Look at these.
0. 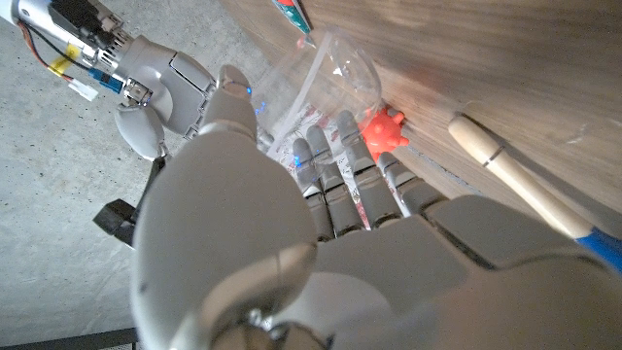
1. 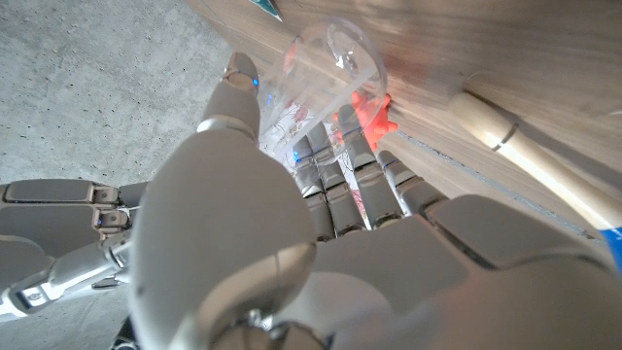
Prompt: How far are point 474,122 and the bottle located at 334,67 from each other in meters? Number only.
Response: 0.096

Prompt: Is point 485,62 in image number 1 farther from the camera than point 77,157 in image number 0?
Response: No

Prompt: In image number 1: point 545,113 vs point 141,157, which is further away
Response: point 141,157

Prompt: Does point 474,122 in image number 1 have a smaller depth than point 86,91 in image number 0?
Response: Yes

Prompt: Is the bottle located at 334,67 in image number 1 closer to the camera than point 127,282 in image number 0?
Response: Yes

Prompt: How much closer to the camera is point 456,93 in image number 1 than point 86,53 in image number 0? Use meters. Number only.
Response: 0.064

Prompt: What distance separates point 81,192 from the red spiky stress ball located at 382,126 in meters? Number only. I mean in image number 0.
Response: 0.997

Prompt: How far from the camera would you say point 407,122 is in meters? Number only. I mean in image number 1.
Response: 0.259

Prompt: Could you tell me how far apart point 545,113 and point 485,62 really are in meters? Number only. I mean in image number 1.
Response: 0.042

